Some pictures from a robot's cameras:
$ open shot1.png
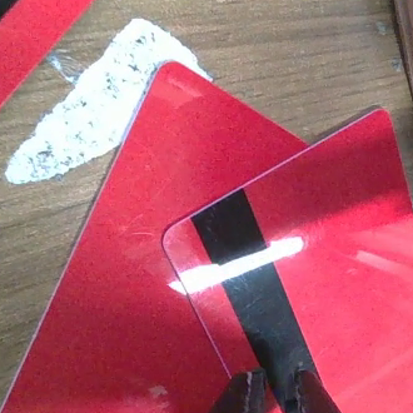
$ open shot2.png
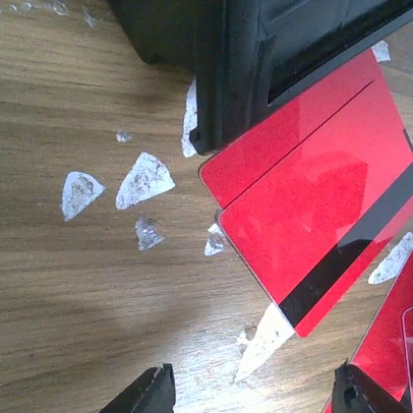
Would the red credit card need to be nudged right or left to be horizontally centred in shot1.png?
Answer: Left.
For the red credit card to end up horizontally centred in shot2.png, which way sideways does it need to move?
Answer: Left.
